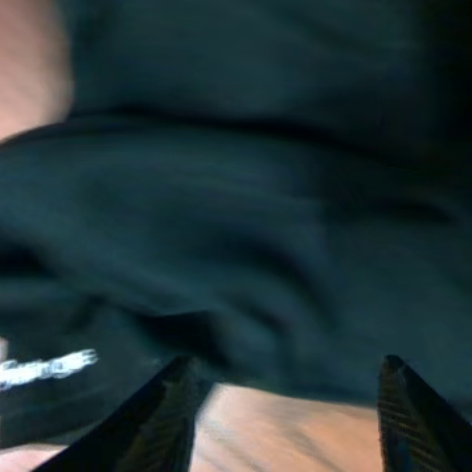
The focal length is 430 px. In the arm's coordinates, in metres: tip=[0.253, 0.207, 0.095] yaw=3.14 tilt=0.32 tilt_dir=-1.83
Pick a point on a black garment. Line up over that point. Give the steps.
Black garment: at (347, 180)
Where the gripper would land: (270, 288)
Error right in the picture ≈ 0.033 m
Error up in the picture ≈ 0.046 m
Picture right, in the arm's axes = (cos(yaw), sin(yaw)) = (cos(3.14), sin(3.14)) = (-1.000, 0.002)
Picture up, in the arm's axes = (-sin(yaw), cos(yaw)) = (-0.002, -1.000)
Move = error right · picture right + error up · picture up = 0.033 · (-1.000, 0.002) + 0.046 · (-0.002, -1.000) = (-0.033, -0.046) m
Goal = tip + move = (0.253, 0.207) + (-0.033, -0.046) = (0.220, 0.161) m
Length of the move = √((-0.033)² + (-0.046)²) = 0.057 m
Lined up to begin with (within 0.02 m)? 0.057 ≥ 0.02, so no
